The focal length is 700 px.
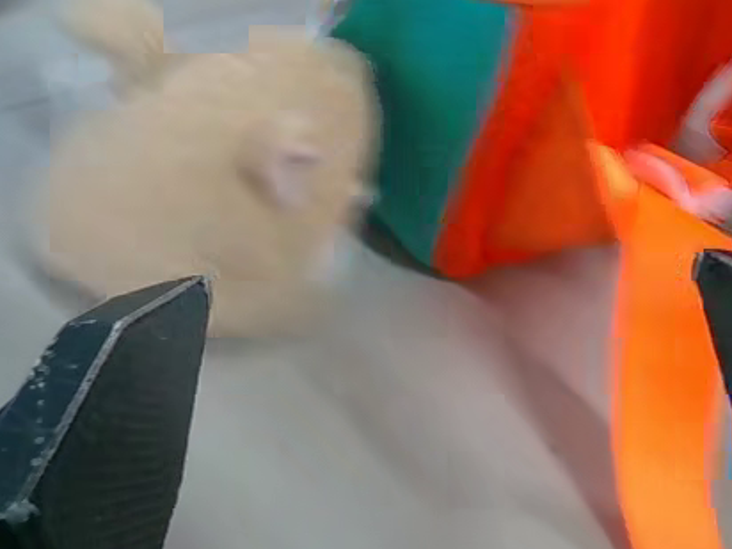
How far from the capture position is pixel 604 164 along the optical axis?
179 millimetres

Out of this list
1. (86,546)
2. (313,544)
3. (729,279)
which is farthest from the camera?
(313,544)

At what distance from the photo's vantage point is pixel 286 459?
0.539 ft

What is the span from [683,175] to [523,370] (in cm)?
7.1

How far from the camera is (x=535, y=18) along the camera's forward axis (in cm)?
15.9

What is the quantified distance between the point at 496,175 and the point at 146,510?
13.8cm

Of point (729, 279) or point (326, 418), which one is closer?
point (729, 279)

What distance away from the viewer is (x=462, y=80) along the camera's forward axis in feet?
0.57

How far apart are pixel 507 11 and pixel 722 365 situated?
99 millimetres

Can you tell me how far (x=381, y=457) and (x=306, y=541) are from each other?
0.093 ft

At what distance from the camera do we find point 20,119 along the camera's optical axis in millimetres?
233

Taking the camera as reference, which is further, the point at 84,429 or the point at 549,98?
the point at 549,98

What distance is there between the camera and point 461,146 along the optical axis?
0.18 metres

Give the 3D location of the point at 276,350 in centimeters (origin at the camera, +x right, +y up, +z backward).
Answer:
(-2.3, -2.0, -18.4)

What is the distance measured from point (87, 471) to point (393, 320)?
0.461ft

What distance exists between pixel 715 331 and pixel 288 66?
4.94 inches

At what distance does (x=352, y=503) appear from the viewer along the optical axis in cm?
16.0

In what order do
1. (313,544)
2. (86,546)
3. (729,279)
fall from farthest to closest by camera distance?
1. (313,544)
2. (729,279)
3. (86,546)

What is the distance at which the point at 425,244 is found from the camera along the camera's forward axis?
0.21 m

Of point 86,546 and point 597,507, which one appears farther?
point 597,507

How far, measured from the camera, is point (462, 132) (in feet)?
0.59

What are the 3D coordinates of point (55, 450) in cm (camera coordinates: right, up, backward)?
(-2.7, -1.5, -6.2)

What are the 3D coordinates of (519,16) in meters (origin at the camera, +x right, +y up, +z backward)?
(0.036, 0.060, -0.159)
